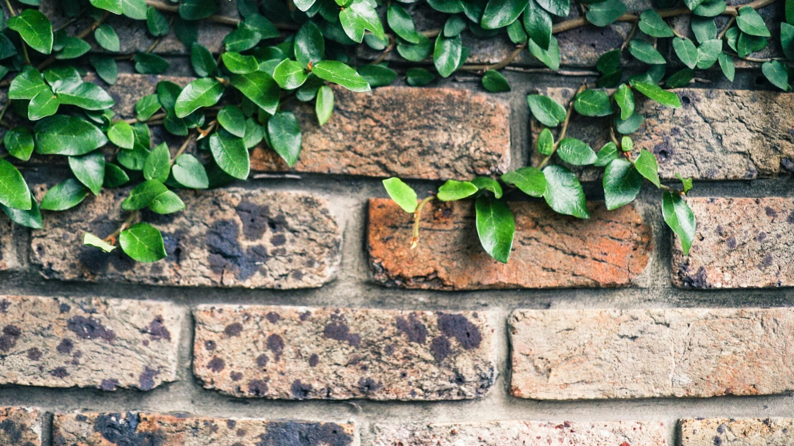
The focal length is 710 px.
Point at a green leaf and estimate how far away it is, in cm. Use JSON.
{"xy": [495, 227], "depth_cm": 48.6}
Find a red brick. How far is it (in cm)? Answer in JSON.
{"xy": [342, 353], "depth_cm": 49.7}
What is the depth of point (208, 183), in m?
0.493
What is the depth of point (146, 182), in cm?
48.7
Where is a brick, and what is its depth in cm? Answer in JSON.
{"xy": [202, 241], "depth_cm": 49.6}
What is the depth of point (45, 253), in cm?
49.6
